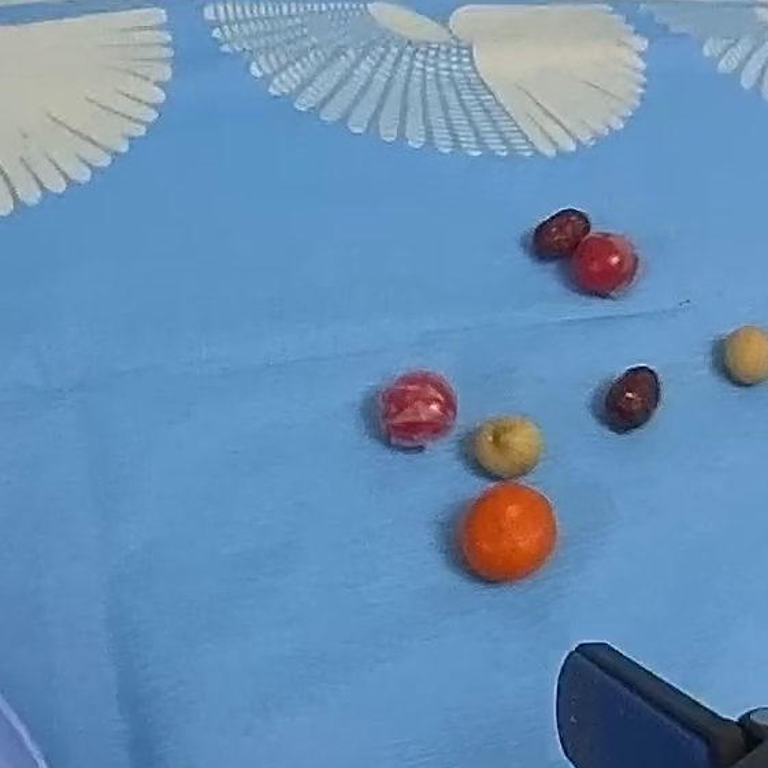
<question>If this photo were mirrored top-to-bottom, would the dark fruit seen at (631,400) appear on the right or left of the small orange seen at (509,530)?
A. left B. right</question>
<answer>B</answer>
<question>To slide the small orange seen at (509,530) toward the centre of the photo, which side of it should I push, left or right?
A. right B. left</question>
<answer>A</answer>
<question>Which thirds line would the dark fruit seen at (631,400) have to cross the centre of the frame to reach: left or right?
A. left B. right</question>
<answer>A</answer>
